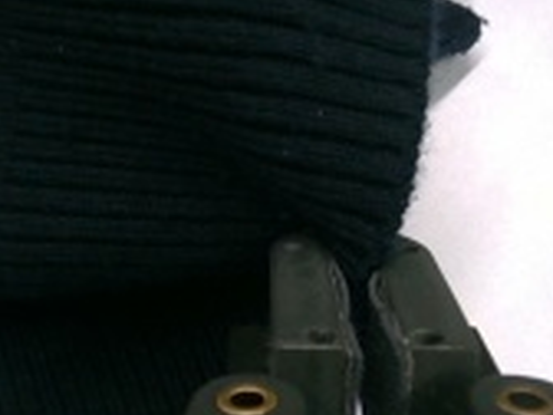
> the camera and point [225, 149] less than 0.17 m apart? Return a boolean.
true
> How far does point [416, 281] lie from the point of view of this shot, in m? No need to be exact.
0.09 m
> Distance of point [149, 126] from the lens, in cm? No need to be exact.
10 cm
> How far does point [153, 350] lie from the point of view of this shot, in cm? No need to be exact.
12 cm
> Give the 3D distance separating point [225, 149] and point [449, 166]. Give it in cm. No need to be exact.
10 cm
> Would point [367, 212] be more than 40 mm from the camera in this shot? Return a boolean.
true
